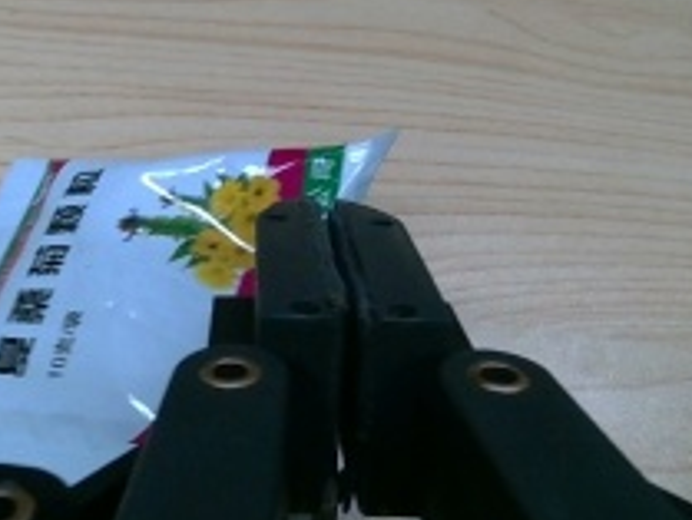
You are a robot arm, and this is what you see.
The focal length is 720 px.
**How far from the camera would you say the white sachet at (x=77, y=322) is, in inches?**
5.0 inches

**The white sachet at (x=77, y=322) to pixel (x=677, y=481), how far, in inches?**
4.4 inches

**Could you work out the distance between pixel (x=236, y=409) and pixel (x=114, y=220), in inches?**
3.3 inches

**how much farther is pixel (x=647, y=213) compared to pixel (x=236, y=409)
Use inches.**
4.0 inches

**dist pixel (x=385, y=312) to pixel (x=51, y=481), in inches?**
1.5 inches

